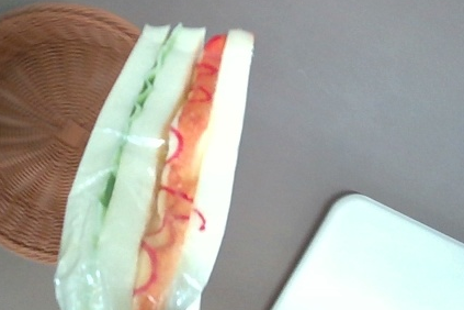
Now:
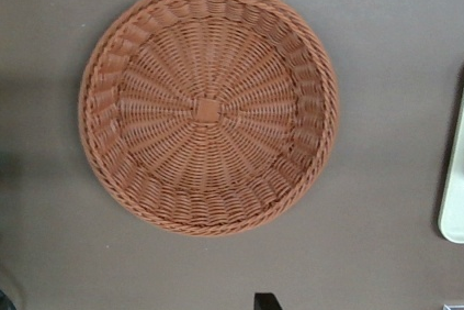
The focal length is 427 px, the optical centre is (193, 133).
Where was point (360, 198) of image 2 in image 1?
hidden
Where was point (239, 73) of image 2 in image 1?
hidden
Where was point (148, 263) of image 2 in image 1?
out of view
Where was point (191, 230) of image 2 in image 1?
[4, 241]
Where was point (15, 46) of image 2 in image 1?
out of view
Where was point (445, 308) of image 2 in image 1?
out of view
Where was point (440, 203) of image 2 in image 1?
out of view
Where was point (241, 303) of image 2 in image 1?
out of view
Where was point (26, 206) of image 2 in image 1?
out of view
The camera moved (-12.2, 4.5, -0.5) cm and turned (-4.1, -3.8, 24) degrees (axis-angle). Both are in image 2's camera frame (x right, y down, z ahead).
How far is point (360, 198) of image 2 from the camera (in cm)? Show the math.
Match in image 1: hidden, so can't triangulate
Estimated depth: about 57.4 cm
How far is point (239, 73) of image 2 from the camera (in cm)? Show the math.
Match in image 1: hidden, so can't triangulate
Estimated depth: about 50.7 cm
